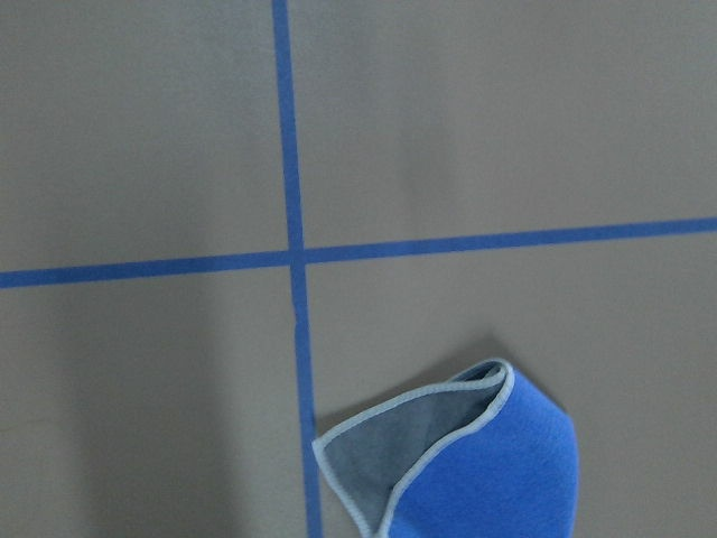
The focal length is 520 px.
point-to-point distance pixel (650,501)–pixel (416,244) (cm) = 24.9
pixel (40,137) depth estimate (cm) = 32.6
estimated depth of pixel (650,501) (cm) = 36.7
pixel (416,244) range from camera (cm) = 34.9
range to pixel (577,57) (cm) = 35.9
